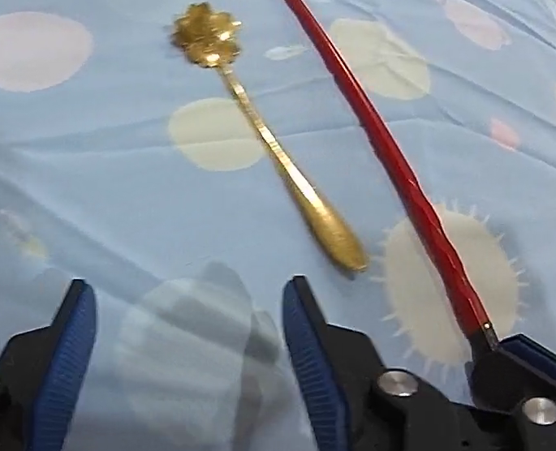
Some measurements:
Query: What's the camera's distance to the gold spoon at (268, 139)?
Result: 17.6 cm
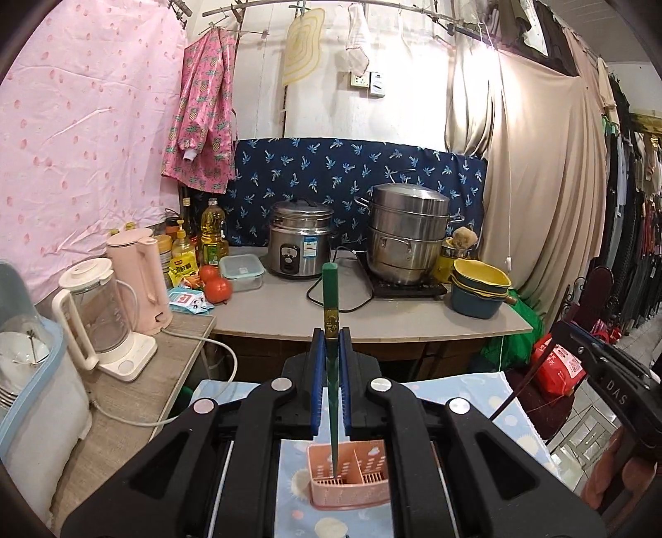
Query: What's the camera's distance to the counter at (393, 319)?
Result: 73.9 cm
